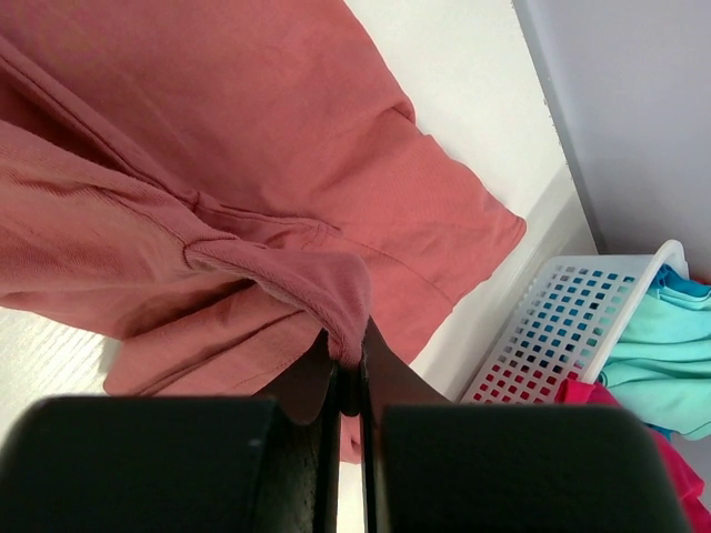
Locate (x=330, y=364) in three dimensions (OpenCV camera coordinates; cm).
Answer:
(-0.6, 2.2, 9.6)

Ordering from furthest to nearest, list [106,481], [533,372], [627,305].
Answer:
1. [533,372]
2. [627,305]
3. [106,481]

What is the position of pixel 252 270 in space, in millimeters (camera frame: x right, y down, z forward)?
(-31, 1, 129)

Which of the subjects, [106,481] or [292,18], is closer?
[106,481]

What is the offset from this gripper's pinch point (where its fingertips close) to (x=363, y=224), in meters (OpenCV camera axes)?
(0.007, -0.044, 0.129)

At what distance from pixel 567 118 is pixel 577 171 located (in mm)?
68

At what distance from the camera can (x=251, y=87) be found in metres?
0.216

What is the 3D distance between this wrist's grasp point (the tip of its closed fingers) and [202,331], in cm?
7.7

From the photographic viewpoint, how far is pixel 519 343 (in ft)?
1.288

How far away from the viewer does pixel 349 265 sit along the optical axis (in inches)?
5.72

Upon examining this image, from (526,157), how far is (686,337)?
0.727ft

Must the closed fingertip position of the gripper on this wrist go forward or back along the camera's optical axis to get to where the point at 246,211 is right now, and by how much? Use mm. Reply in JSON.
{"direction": "forward", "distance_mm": 79}

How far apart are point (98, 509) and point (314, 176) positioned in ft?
0.764

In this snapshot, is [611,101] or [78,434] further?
[611,101]

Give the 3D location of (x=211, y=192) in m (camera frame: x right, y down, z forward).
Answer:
(-0.073, -0.037, 0.218)

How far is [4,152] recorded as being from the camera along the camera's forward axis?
12.4 cm

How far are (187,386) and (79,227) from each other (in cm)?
9.1

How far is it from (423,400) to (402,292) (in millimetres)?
273

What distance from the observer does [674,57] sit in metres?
0.304

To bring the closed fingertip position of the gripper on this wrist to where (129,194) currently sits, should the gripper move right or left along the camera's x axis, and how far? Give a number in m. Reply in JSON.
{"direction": "left", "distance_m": 0.068}

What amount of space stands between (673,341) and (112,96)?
1.535 feet

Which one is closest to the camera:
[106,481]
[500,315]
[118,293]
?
[106,481]

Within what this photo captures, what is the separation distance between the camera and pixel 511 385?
37.2cm

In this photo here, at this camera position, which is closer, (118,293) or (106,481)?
(106,481)

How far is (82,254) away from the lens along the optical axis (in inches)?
5.94

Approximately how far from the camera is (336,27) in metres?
0.233

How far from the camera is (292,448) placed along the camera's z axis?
4.6 cm
